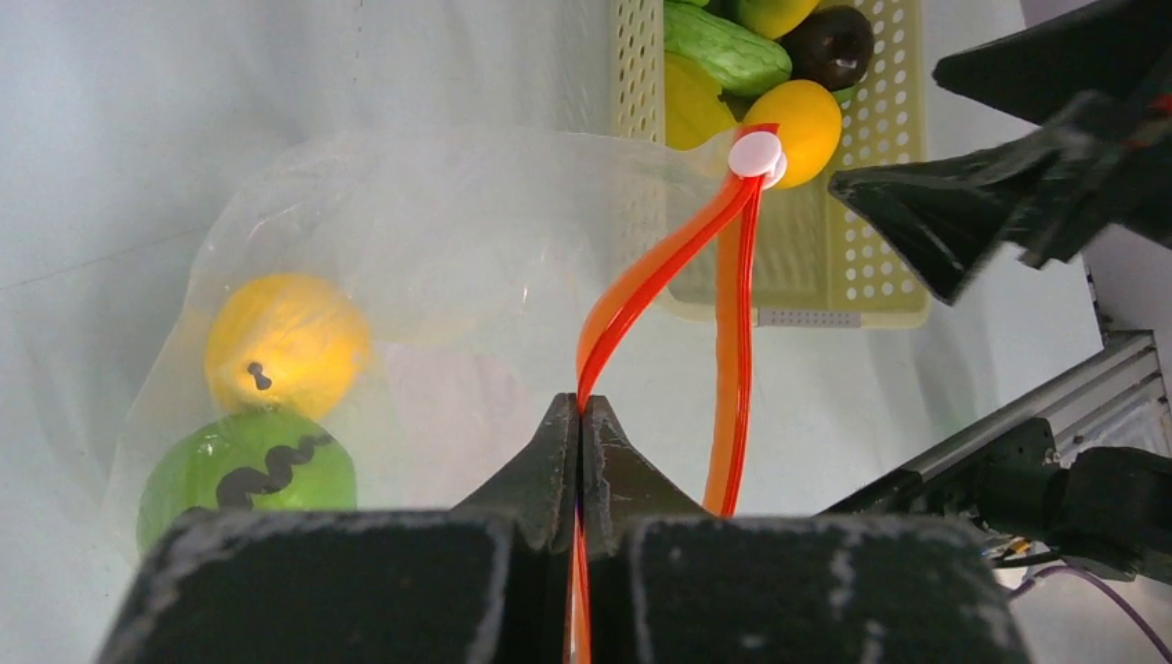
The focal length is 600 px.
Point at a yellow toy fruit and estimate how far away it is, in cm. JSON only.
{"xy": [697, 118], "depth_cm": 37.3}
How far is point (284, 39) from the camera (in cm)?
32.7
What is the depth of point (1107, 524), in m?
0.402
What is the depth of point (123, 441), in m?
0.291
